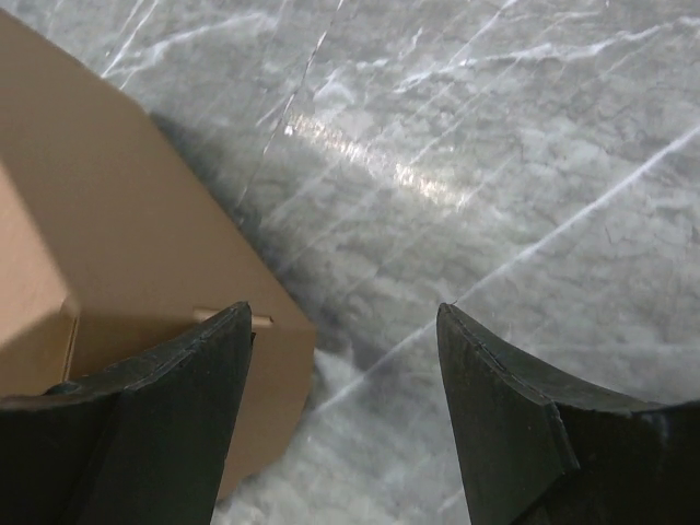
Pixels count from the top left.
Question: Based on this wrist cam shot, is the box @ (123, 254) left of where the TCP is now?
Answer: yes

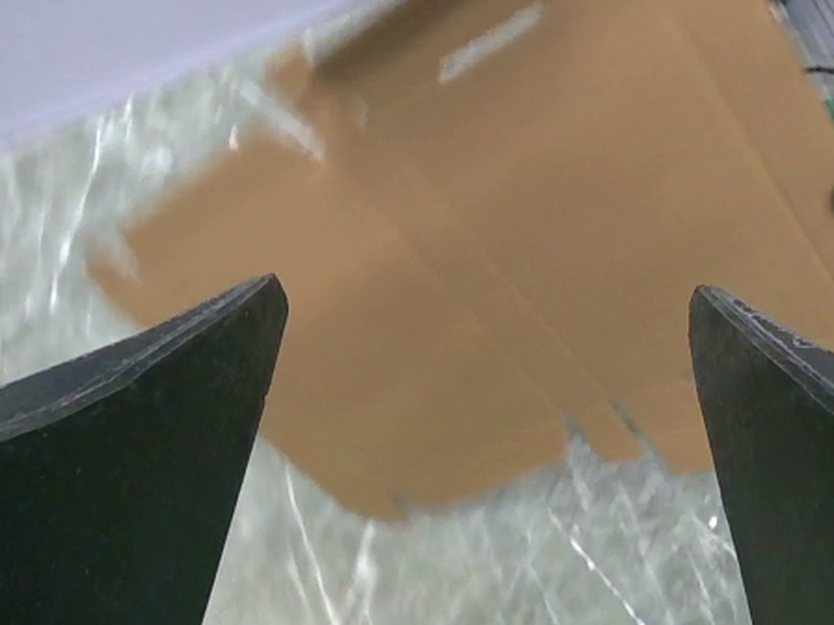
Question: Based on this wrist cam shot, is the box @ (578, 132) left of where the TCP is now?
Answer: no

